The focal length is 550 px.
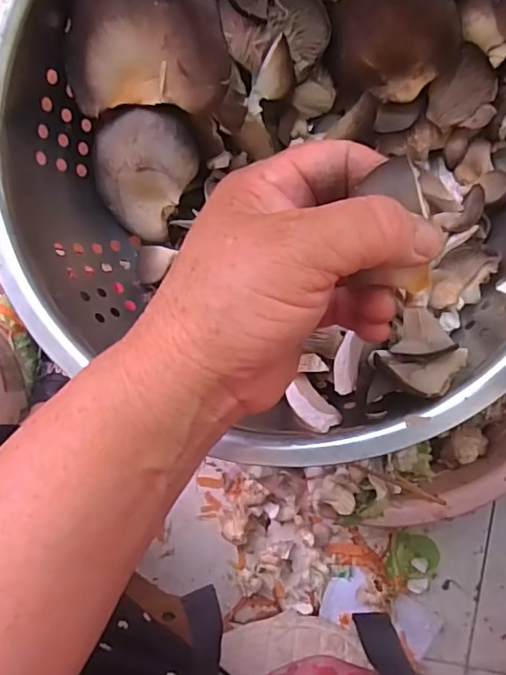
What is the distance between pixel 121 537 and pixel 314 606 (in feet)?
1.841

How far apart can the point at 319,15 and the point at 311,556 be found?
1.906 ft

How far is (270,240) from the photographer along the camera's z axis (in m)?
0.178

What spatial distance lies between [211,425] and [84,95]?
0.829ft

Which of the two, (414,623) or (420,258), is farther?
(414,623)

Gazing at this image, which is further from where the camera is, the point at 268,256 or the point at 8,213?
the point at 8,213

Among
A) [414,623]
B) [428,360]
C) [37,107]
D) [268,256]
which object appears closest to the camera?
[268,256]

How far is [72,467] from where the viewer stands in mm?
186

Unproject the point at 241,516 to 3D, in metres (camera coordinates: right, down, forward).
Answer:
(-0.013, 0.219, 0.671)

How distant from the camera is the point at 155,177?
1.182 feet

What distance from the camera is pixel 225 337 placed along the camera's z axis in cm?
18.1

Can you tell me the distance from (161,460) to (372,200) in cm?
11.6

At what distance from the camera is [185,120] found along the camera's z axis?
1.144 ft

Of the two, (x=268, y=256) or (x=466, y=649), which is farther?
(x=466, y=649)

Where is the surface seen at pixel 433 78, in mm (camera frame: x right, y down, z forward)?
(117, -166, 356)

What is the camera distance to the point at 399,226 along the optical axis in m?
0.179

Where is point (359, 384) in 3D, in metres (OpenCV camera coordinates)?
(0.061, 0.027, 0.311)

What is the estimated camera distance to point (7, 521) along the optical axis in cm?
18.4

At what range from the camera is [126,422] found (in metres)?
0.187

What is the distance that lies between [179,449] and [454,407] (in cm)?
16.9

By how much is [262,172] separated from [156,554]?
61.1cm

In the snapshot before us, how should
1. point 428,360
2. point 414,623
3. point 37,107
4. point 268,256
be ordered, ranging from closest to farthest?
point 268,256, point 428,360, point 37,107, point 414,623

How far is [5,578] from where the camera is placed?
18.0cm
